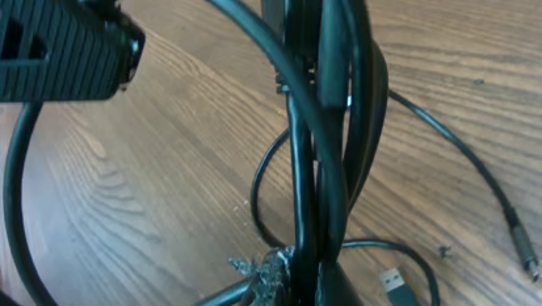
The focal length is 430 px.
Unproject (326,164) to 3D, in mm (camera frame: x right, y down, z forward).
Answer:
(11, 2, 86)

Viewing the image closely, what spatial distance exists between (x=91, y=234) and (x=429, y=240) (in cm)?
37.2

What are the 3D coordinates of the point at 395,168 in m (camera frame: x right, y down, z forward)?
(0.089, 0.011, 0.297)

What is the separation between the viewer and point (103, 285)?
436 millimetres

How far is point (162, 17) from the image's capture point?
25.63 inches

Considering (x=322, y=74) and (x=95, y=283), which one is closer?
(x=322, y=74)

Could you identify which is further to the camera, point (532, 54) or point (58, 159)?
point (58, 159)

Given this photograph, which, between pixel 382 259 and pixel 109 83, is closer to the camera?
pixel 109 83

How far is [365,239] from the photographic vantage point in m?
0.29

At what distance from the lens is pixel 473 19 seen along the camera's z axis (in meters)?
0.31

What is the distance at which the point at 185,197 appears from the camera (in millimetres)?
422

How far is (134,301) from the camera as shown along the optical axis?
0.40 metres

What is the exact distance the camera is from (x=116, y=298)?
0.42 metres

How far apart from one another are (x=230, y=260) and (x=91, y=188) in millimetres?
262

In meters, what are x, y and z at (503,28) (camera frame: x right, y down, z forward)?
(0.171, -0.091, 0.291)

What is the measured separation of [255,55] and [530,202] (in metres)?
0.31

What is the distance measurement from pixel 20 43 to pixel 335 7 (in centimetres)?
6.7

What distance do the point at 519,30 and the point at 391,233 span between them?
0.559ft

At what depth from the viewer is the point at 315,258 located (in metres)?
0.09

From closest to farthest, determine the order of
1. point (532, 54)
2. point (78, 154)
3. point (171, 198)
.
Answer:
point (532, 54) → point (171, 198) → point (78, 154)

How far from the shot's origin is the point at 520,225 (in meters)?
0.23

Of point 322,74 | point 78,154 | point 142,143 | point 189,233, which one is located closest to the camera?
point 322,74

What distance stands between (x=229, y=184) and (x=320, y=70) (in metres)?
0.31
